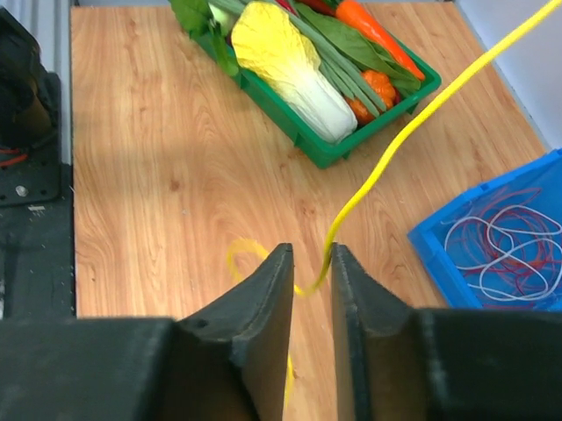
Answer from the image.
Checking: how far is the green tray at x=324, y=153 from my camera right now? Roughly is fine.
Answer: Estimated at 0.47 m.
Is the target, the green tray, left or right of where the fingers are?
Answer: Pretty sure it's right.
